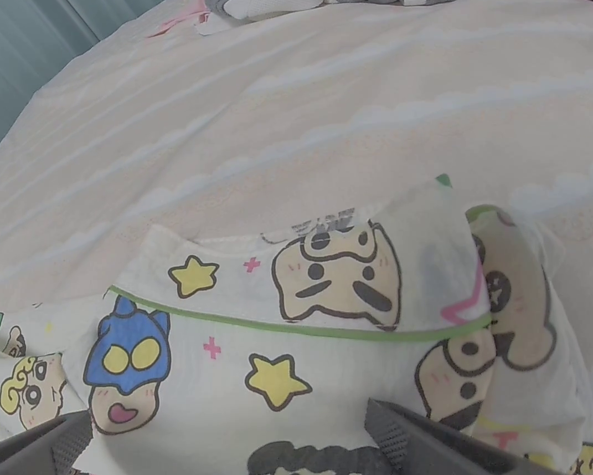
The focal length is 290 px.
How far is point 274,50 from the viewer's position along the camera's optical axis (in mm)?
251

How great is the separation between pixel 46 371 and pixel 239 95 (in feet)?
0.74

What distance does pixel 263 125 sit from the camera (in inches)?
7.31

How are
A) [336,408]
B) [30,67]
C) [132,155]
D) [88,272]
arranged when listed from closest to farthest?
[336,408] → [88,272] → [132,155] → [30,67]

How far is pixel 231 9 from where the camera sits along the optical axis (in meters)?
0.30

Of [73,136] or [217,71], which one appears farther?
[73,136]

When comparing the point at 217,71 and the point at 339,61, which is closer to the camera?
the point at 339,61

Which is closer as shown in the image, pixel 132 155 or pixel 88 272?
pixel 88 272

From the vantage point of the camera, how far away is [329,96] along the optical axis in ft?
0.61

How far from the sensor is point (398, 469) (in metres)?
0.07

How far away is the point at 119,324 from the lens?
99mm

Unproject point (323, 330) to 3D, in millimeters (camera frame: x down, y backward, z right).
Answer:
(32, -99, 10)

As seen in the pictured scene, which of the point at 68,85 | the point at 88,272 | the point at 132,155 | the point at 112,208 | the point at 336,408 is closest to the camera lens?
the point at 336,408

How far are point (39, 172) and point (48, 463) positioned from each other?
0.41 m

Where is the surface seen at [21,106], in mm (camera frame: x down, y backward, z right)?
(-763, -1000, -1374)

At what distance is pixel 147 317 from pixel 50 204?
240mm

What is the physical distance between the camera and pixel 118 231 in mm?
168

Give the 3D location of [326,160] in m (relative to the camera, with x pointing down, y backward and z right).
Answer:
(-0.041, -0.156, 0.017)

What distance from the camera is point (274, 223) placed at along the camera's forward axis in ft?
0.46

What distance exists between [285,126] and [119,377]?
0.17m

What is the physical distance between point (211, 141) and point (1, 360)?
190 millimetres

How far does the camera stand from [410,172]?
0.14 m

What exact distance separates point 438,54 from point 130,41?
689 mm
